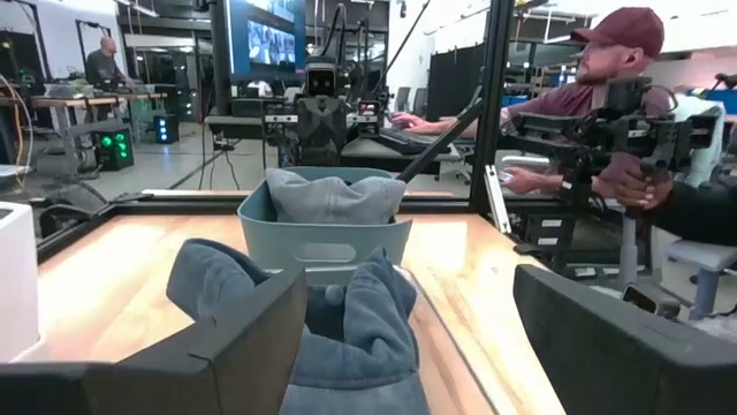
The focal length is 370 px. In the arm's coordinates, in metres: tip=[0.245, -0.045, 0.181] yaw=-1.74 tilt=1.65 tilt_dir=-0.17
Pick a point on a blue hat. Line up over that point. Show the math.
Blue hat: pixel (358, 317)
Spot straight below the gripper: below the picture
Offset right in the picture ≈ -0.015 m
Offset up in the picture ≈ 0.109 m
Picture right, in the arm's axes = (cos(yaw), sin(yaw)) = (cos(-1.74), sin(-1.74)) = (-0.168, -0.986)
Picture up, in the arm's axes = (-sin(yaw), cos(yaw)) = (0.986, -0.168)
Move = offset right · picture right + offset up · picture up = -0.015 · (-0.168, -0.986) + 0.109 · (0.986, -0.168) = (0.110, -0.004) m
Goal = tip + move = (0.245, -0.045) + (0.110, -0.004) = (0.355, -0.049) m
Length of the move = √(0.110² + (-0.004)²) = 0.110 m
Already lined up (within 0.02 m)? 0.110 ≥ 0.02, so no
